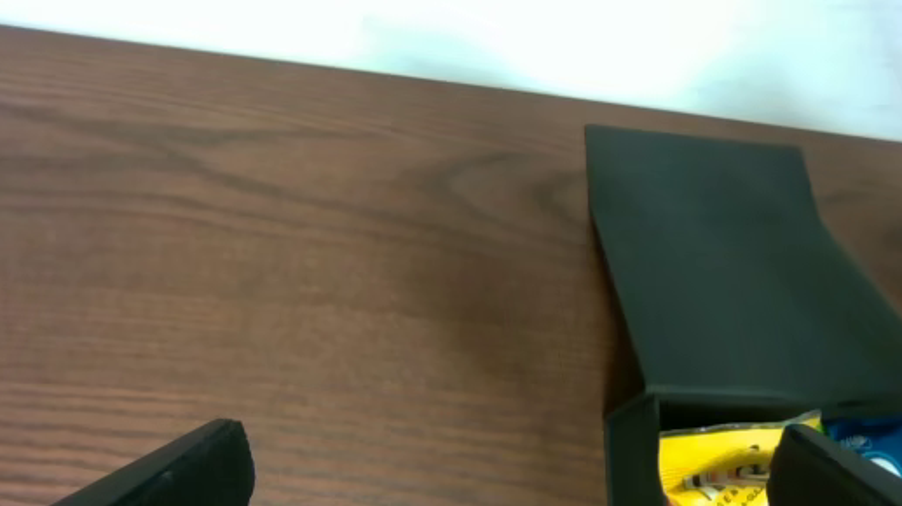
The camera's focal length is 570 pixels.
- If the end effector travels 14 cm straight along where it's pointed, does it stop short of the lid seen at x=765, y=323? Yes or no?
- yes
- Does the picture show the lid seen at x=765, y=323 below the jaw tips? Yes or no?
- No.
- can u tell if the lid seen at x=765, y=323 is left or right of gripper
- Right!
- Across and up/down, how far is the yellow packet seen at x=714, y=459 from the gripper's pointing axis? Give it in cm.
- Aligning the claw with the yellow packet seen at x=714, y=459 in the end effector's frame takes 10.9 cm right and 15.6 cm down.
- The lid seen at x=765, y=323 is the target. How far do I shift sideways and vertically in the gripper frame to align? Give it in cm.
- The in-plane displacement from the gripper axis to the lid seen at x=765, y=323 amounts to 16.6 cm right and 12.9 cm down.
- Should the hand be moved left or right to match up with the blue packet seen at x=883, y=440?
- Right.
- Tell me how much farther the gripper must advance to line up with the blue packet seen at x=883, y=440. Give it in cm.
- The blue packet seen at x=883, y=440 is 19.1 cm ahead.
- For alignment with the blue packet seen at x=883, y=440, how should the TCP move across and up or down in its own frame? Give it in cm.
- The sideways and vertical offset from the gripper's axis to the blue packet seen at x=883, y=440 is 23.4 cm right and 18.6 cm down.
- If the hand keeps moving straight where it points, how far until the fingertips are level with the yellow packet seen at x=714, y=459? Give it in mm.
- 147 mm.
